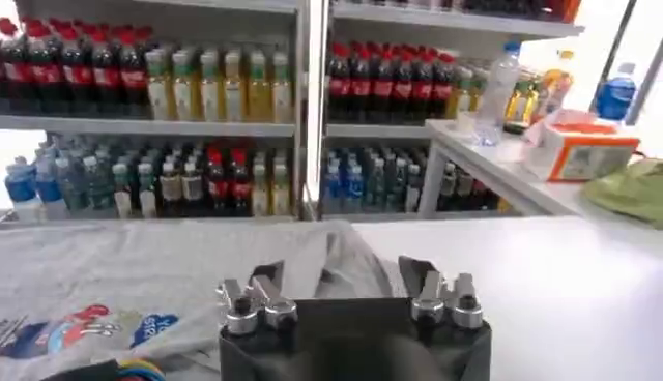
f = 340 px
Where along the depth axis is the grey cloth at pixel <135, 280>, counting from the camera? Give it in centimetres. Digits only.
30.4
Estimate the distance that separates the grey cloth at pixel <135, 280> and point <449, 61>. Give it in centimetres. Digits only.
112.7
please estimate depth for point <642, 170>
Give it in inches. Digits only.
21.4
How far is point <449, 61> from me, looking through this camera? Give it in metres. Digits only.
1.133
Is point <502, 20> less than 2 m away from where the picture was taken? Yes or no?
Yes.
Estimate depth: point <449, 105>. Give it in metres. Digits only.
1.188
